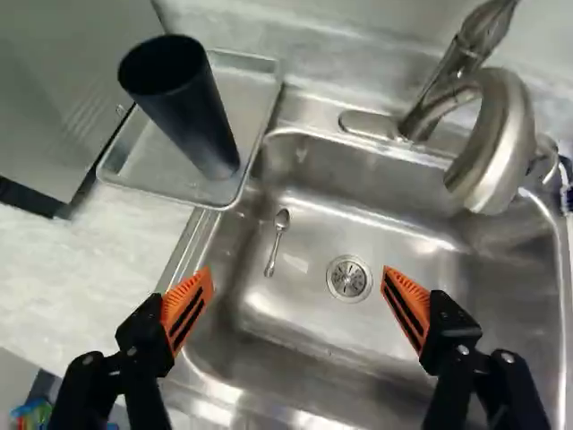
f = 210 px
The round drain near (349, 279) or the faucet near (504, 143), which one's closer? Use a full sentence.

The nearer to the camera, of the faucet near (504, 143) and the round drain near (349, 279), is the faucet.

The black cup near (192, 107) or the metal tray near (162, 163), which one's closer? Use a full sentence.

The nearer to the camera, of the metal tray near (162, 163) and the black cup near (192, 107), is the black cup.

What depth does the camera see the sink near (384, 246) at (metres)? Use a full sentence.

From the viewpoint of this photo, the sink near (384, 246) is 0.542 m away.

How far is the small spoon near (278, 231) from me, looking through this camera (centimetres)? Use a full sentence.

The small spoon near (278, 231) has a depth from the camera of 54.4 cm.

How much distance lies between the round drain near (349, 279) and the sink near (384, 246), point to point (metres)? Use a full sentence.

The actual distance between the round drain near (349, 279) and the sink near (384, 246) is close to 0.122 m.

